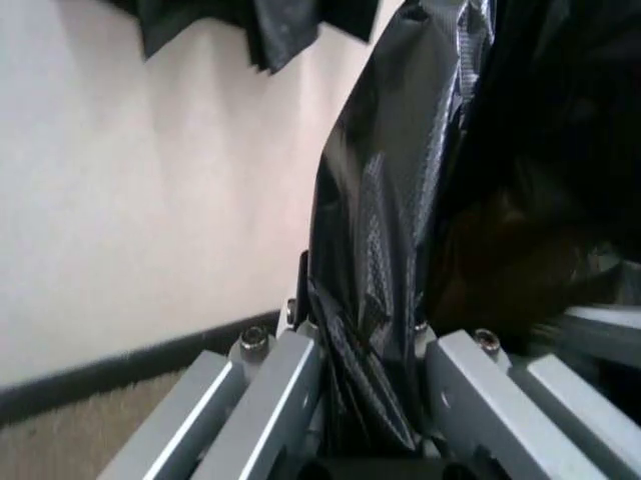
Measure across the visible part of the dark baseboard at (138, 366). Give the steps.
True size ≈ 4.3 cm
Edges: (133, 351), (142, 379)
Size in the image = sqrt((142 - 133)^2 + (379 - 351)^2) = 29 px
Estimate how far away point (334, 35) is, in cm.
37.8
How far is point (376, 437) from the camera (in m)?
0.084
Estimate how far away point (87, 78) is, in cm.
28.9
